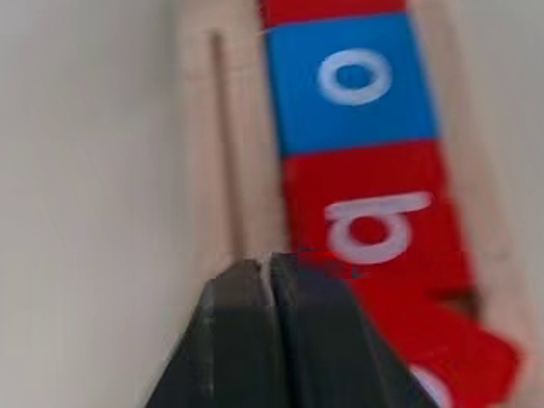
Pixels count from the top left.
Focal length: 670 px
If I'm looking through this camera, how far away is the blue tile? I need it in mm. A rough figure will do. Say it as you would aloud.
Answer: One hundred thirty millimetres.
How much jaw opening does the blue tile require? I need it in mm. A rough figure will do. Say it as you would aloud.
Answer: Twenty-nine millimetres.
